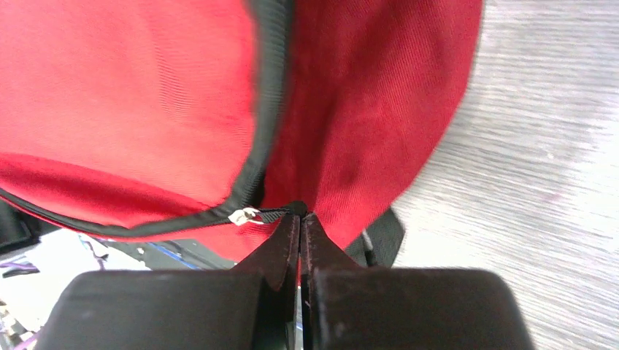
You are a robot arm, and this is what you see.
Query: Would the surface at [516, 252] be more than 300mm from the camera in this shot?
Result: No
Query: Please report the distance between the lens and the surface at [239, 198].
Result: Looking through the camera, the surface at [239, 198] is about 150mm away.
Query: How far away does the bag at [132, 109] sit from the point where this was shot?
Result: The z-distance from the camera to the bag at [132, 109] is 144mm.
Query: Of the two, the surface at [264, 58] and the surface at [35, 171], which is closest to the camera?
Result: For the surface at [264, 58] versus the surface at [35, 171], closer to the camera is the surface at [264, 58].
